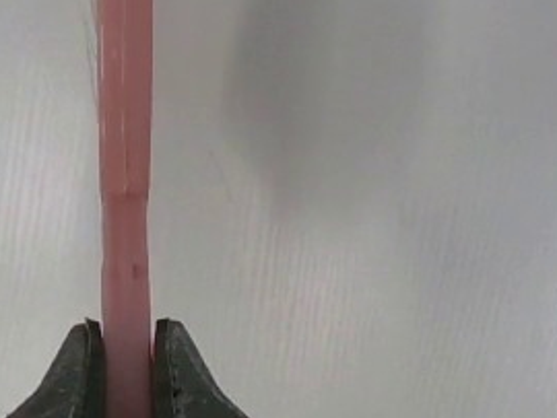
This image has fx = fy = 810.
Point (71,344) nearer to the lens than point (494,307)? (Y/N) Y
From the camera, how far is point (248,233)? approx. 14.0 in
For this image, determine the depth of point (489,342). approx. 13.3 in
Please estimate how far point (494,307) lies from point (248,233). approx. 4.1 in
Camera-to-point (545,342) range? approx. 13.1 in
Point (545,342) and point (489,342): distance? approx. 0.8 in
